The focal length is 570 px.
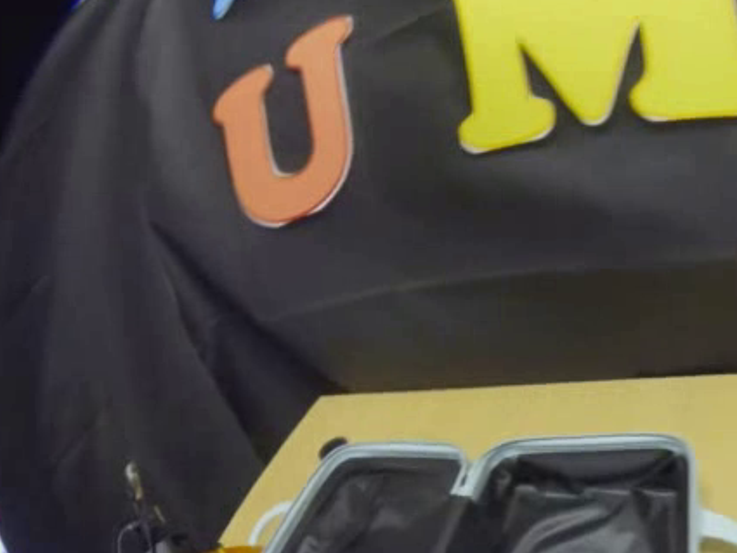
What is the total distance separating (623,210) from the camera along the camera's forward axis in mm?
640

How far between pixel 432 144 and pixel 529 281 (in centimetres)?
24.8

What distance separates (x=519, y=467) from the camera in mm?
562

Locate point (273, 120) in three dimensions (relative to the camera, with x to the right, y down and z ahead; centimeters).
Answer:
(-16.8, -28.0, 86.8)

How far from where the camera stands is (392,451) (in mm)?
656

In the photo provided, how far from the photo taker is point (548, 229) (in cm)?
70.2

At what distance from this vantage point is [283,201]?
914mm

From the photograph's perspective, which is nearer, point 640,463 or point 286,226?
point 640,463

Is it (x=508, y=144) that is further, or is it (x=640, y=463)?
(x=508, y=144)

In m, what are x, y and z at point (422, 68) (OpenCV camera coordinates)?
(0.041, -0.314, 0.719)

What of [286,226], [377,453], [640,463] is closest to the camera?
[640,463]

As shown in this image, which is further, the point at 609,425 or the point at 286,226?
the point at 286,226

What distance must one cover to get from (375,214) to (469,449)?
396 mm

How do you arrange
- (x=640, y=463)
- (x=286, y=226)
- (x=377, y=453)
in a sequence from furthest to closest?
(x=286, y=226)
(x=377, y=453)
(x=640, y=463)

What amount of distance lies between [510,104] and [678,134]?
0.203 metres

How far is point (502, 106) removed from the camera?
2.217ft

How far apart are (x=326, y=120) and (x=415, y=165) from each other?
0.557ft

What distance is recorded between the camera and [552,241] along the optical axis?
2.317 feet

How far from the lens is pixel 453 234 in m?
0.769

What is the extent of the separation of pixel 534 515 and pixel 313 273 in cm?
56.0

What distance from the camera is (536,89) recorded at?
64.7 cm

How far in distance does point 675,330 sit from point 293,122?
0.653 metres

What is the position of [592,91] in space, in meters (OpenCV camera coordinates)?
(0.230, -0.260, 0.612)
